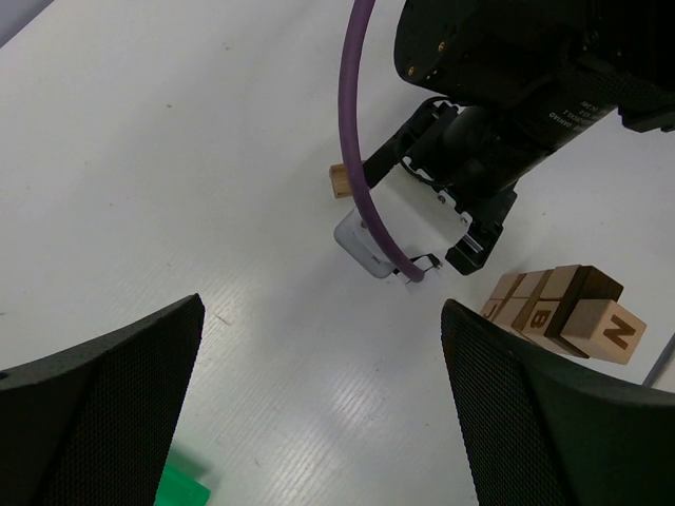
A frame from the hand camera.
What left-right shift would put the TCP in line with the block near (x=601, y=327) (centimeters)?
17.0 right
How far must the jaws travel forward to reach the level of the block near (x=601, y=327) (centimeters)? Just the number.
4.8
